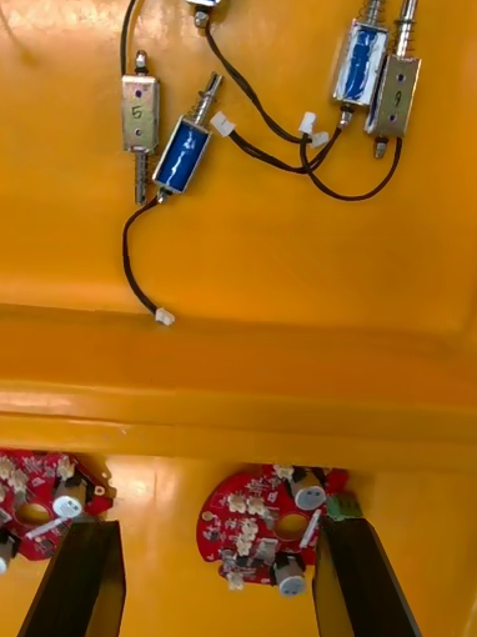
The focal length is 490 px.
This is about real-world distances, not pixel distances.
Measured point to point, the point at (284, 525) and the point at (299, 456) are 110 mm apart.
Of the point at (254, 415) and the point at (196, 180), the camera is closer to the point at (254, 415).
The distance from the camera to the point at (284, 525) comes out to 285 mm.
The point at (111, 518) and the point at (196, 180) are 197 mm apart.
In camera coordinates, the point at (473, 379) has a depth of 213 mm.
In this image, the depth of the point at (127, 123) is roughly 197 mm.
The depth of the point at (299, 456) is 196 mm.
From the point at (473, 379) to the point at (254, 415) it is 98 mm.
